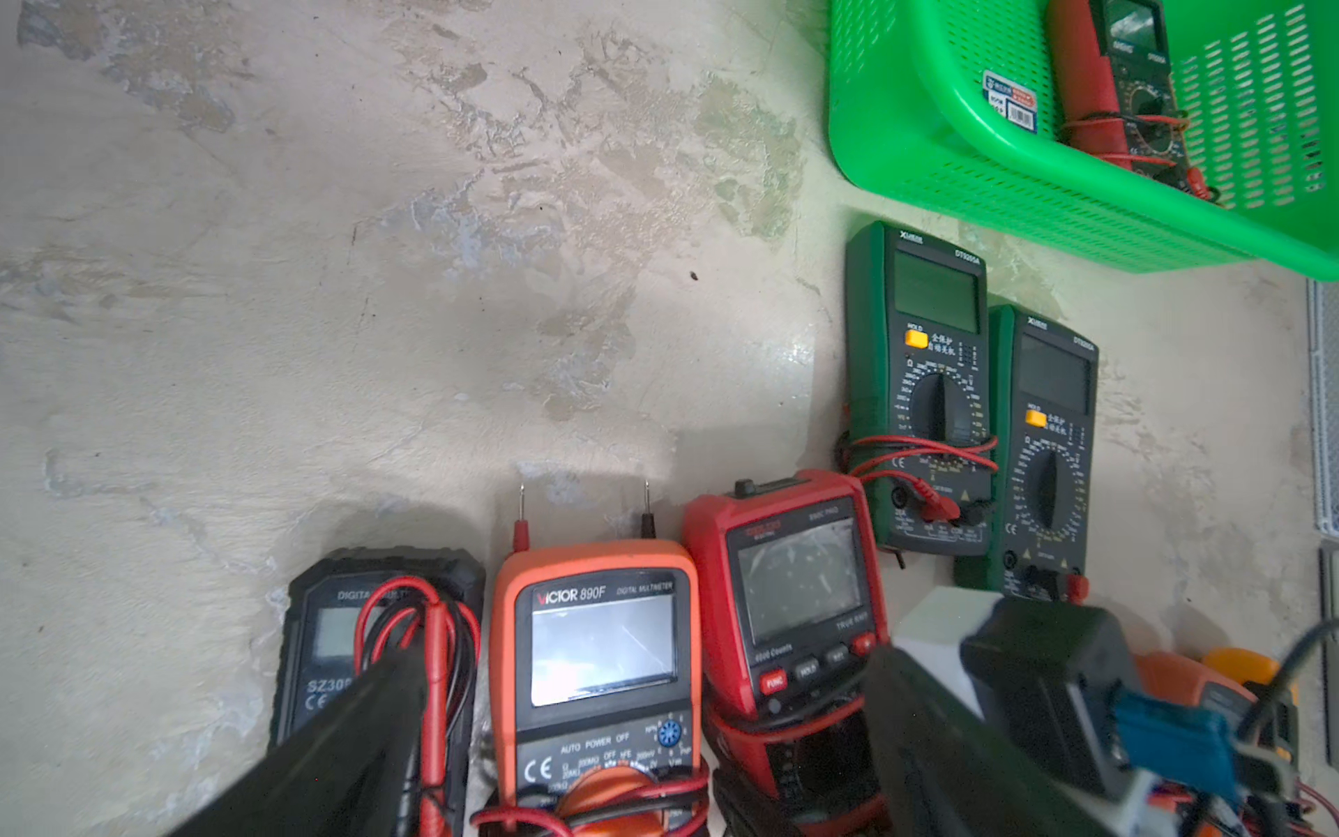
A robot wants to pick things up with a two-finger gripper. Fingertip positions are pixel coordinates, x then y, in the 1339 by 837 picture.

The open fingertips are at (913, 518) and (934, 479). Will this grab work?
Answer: Yes

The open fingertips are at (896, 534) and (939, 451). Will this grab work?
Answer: No

